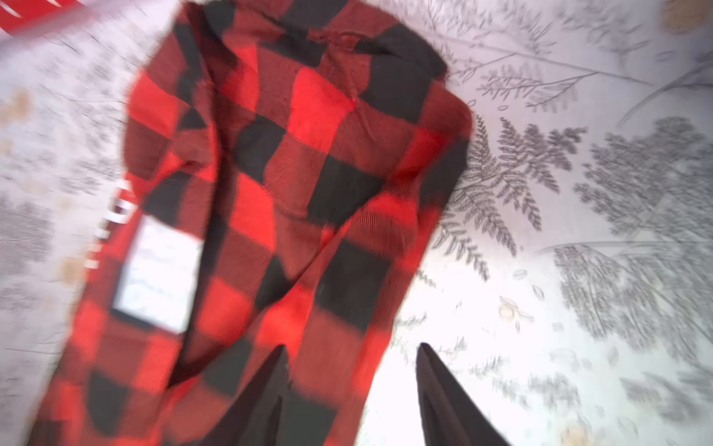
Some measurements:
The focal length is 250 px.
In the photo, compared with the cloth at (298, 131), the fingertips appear lower.
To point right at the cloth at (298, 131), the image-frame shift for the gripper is up.
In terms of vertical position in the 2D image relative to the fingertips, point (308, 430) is further down.
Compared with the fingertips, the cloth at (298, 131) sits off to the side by 0.033 meters left.
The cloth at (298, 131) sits 0.161 meters from the camera.
